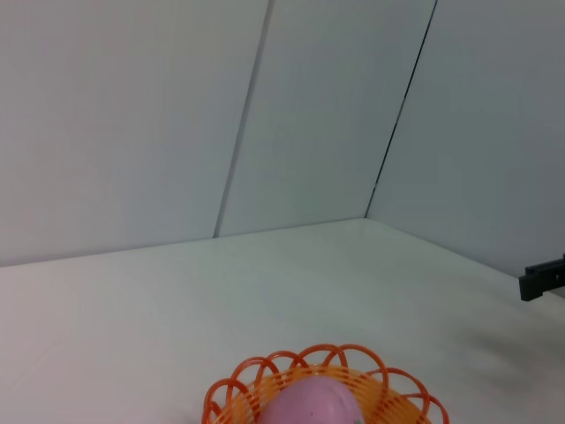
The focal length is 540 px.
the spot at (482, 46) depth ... 0.835 metres
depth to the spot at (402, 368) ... 0.455 metres
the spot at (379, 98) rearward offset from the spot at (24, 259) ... 0.375 metres
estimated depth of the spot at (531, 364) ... 0.530 metres
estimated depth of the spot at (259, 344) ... 0.432 metres
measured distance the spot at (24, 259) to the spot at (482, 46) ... 0.713 metres
